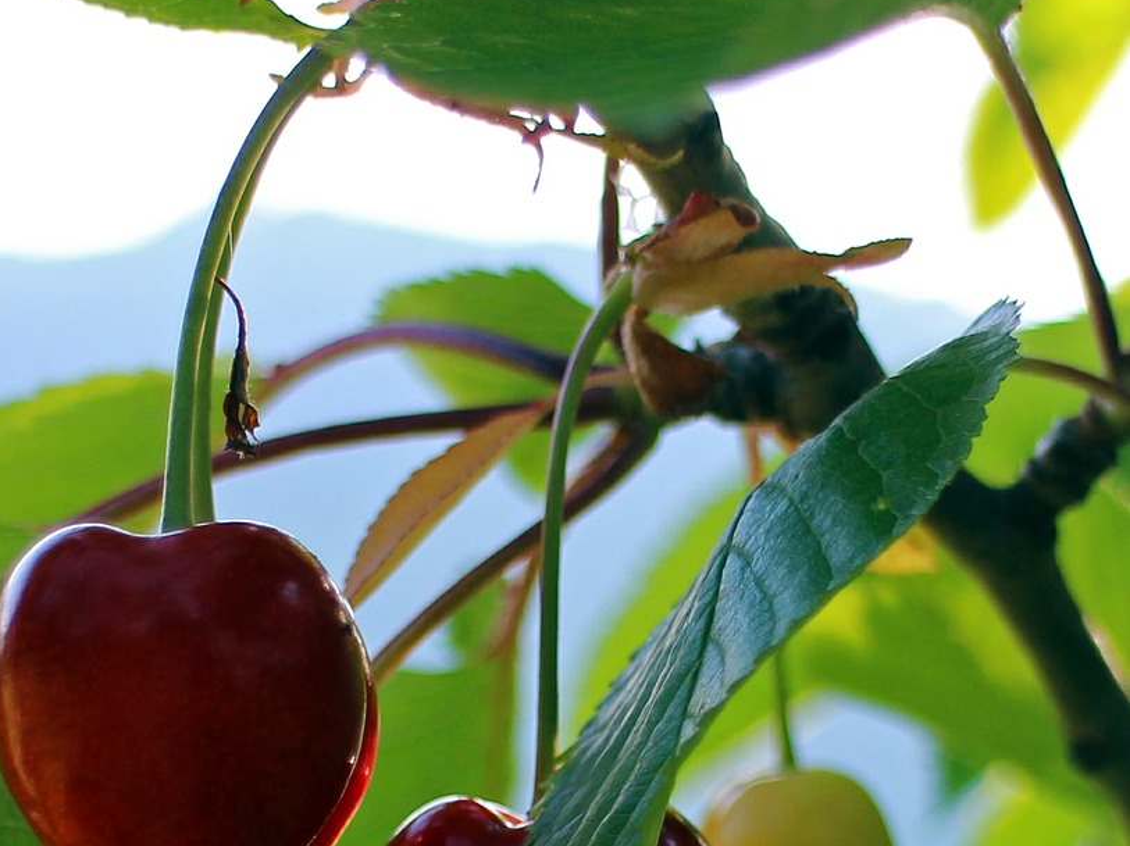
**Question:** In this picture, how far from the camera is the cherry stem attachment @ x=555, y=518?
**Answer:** The depth is 16cm.

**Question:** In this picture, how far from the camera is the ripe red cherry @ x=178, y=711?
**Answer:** The depth is 14cm.

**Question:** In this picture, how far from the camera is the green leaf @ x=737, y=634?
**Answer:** The depth is 13cm.

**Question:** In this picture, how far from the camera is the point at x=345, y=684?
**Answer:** The depth is 14cm.

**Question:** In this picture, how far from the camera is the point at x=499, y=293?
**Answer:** The depth is 25cm.

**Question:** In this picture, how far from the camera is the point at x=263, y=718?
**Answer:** The depth is 14cm.

